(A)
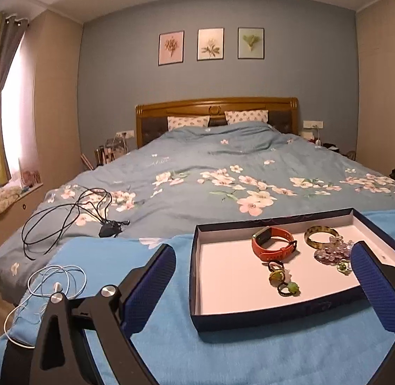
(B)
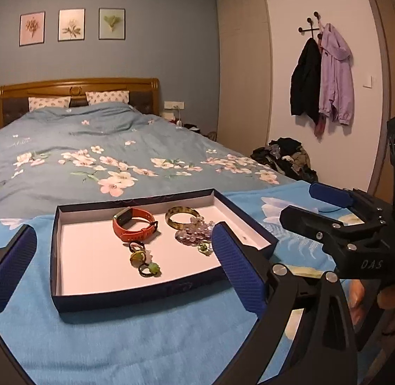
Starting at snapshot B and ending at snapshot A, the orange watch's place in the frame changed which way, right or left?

right

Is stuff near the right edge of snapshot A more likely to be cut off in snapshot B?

no

